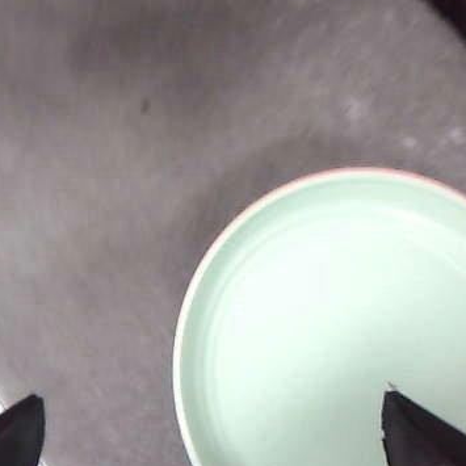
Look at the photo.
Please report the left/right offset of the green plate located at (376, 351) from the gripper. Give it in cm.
Right by 8.5 centimetres.

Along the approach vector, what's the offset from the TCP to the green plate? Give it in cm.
17.4 centimetres.

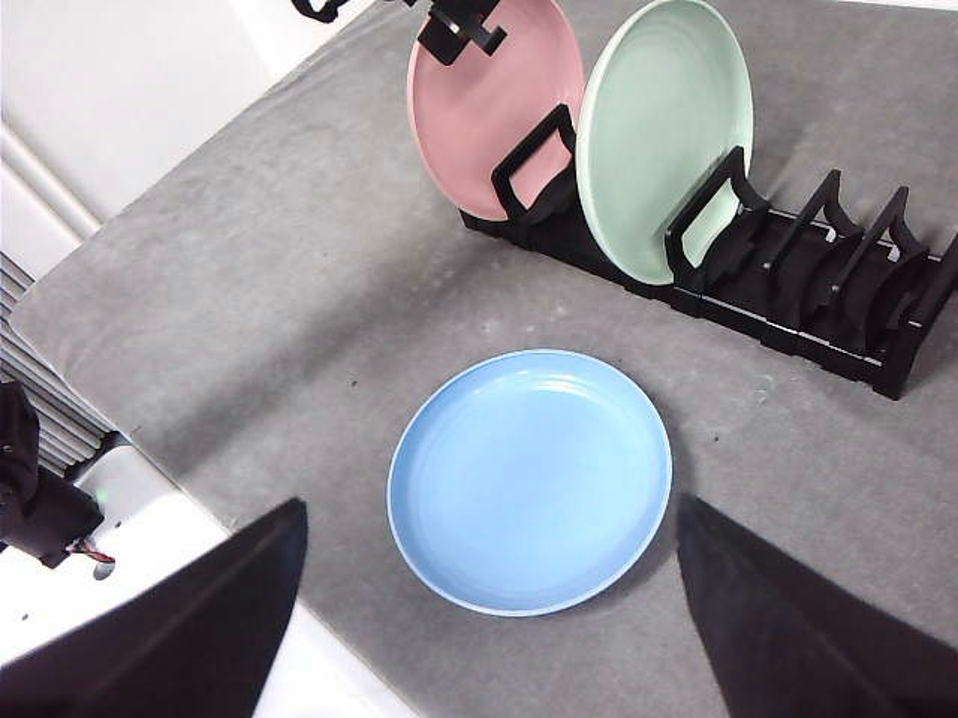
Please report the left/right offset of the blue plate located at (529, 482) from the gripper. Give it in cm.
Right by 2.7 centimetres.

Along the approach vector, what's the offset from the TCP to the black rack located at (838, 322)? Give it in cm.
32.9 centimetres.

